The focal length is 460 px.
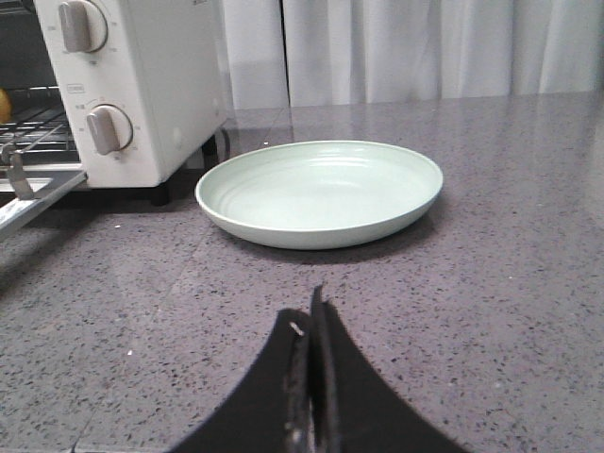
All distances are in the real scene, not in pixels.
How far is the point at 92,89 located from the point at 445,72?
53.3cm

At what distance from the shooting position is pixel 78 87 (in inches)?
14.00

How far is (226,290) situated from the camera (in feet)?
0.948

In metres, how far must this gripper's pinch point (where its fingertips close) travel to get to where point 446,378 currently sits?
0.122

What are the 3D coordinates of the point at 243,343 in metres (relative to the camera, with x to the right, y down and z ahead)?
(-0.029, 0.067, 0.243)

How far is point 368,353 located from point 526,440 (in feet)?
0.245

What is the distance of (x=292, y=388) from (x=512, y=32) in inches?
28.73

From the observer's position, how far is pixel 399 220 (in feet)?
1.005

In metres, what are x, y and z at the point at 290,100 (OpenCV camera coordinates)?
(-0.014, -0.186, 0.754)

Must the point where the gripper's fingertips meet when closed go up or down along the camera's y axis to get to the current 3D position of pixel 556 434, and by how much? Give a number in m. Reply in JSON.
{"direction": "down", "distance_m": 0.053}

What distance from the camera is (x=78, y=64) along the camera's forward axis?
1.139ft

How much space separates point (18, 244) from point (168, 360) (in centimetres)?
21.0

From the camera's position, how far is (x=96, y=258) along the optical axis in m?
0.339

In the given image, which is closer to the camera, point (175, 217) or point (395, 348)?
point (395, 348)

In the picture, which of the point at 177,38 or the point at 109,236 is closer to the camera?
the point at 109,236

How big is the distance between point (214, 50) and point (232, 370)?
39.3 cm

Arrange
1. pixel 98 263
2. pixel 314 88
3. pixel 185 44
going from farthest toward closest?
1. pixel 314 88
2. pixel 185 44
3. pixel 98 263

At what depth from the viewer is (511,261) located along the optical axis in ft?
0.969

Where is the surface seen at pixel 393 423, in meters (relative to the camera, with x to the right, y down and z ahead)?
(0.013, 0.030, 0.067)

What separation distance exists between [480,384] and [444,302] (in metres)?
0.061

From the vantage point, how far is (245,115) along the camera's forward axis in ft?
2.378

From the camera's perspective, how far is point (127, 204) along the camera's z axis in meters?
0.427

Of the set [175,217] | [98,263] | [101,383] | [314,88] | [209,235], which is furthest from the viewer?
[314,88]

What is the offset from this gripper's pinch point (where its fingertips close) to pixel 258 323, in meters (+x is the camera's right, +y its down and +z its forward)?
(-0.026, 0.028, 0.141)

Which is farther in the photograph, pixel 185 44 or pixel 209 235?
pixel 185 44

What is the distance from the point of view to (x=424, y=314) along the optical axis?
0.833 ft

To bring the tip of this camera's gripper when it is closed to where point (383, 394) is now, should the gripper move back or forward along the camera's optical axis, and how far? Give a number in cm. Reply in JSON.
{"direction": "back", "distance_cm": 4.1}
